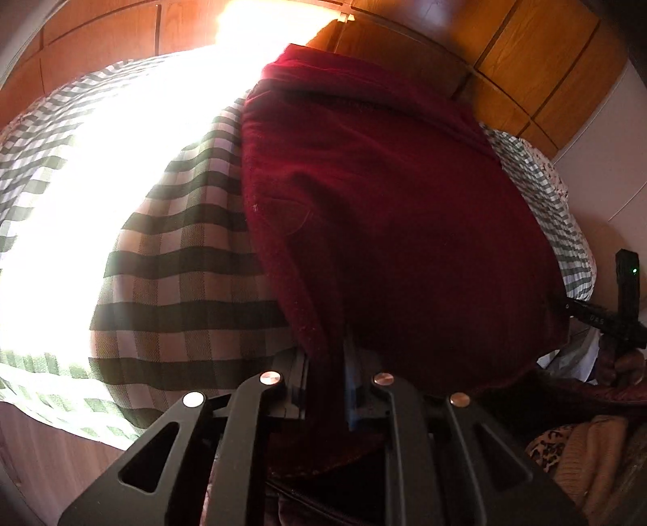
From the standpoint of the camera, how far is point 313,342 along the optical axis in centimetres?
10.1

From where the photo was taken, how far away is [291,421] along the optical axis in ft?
0.221

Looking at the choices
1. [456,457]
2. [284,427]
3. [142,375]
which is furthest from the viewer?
[142,375]

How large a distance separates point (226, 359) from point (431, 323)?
0.118 m

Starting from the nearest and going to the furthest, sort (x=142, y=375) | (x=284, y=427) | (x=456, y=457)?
(x=456, y=457) < (x=284, y=427) < (x=142, y=375)

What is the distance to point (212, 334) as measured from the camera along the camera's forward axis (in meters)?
0.112

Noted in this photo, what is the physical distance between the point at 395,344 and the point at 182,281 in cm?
12.2

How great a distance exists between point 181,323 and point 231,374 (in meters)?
0.036

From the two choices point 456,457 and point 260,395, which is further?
point 260,395

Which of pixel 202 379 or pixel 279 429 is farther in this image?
pixel 202 379

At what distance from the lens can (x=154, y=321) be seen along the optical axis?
109mm

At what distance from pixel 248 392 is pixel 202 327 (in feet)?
0.176

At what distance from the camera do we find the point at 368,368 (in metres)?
0.088

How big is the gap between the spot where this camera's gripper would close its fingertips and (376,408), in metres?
0.063

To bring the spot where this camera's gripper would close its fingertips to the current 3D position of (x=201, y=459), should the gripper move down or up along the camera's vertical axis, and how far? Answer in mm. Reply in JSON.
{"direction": "down", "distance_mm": 21}

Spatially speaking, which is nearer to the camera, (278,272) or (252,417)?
(252,417)

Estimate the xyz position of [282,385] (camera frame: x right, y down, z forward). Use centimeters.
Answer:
(-1.3, 3.9, 7.8)

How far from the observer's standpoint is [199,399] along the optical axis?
6.7 cm

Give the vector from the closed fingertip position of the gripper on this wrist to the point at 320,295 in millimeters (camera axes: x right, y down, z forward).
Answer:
(-1, -23, -12)

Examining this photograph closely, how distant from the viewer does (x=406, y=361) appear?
5.23 inches

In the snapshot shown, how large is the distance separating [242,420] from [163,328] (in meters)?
0.078

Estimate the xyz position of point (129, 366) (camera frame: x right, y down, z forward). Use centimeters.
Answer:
(-10.0, 5.0, 9.4)

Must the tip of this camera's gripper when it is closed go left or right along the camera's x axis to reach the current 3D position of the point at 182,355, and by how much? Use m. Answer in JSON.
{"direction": "left", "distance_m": 0.069}

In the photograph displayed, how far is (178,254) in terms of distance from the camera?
0.407 ft

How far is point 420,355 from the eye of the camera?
0.444ft

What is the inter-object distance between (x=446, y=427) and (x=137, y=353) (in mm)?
140

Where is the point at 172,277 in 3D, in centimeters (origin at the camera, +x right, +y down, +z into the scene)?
(-8.2, 0.4, 11.9)
